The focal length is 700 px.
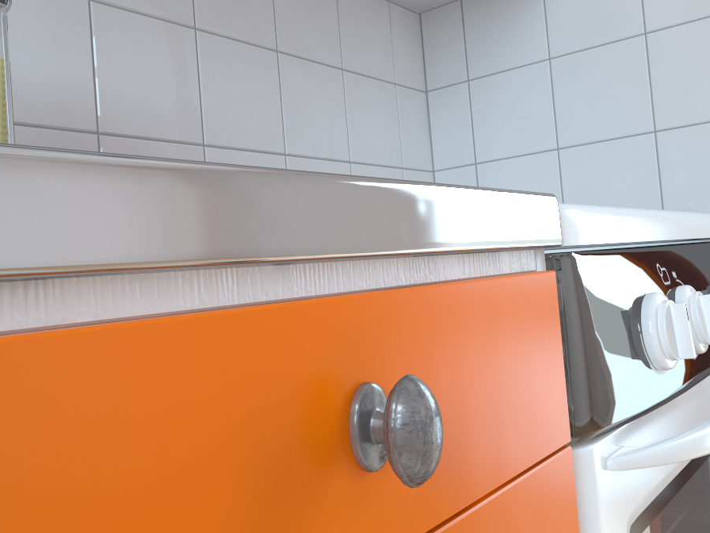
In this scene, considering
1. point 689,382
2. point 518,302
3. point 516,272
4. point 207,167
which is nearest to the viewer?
point 207,167

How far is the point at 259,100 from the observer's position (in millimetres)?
1193

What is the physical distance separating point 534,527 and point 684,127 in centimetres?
113

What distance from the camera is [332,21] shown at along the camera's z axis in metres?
1.37

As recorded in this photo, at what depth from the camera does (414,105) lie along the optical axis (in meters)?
1.59

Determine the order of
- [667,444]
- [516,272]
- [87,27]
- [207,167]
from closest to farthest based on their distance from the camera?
[207,167] → [516,272] → [667,444] → [87,27]

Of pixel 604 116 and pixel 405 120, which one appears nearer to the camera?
pixel 604 116

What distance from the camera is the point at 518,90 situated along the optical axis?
1493mm

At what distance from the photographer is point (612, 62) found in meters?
1.37

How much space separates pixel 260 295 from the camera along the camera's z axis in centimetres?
25

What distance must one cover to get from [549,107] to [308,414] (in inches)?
52.4

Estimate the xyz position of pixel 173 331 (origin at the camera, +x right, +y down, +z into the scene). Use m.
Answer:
(-0.05, 0.02, 0.20)

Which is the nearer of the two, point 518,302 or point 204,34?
point 518,302

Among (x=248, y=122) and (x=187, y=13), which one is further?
(x=248, y=122)

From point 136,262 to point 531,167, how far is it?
1.38m

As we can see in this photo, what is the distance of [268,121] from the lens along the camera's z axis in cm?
121

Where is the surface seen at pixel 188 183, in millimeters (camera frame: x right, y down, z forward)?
(-51, -25, 212)

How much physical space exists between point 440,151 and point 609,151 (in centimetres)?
38

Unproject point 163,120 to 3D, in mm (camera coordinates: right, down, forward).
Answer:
(-285, -218, 1029)

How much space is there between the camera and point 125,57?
0.98m

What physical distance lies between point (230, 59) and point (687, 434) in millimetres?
896

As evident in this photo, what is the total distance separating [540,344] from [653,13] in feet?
3.77

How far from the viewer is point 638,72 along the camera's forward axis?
1.35m
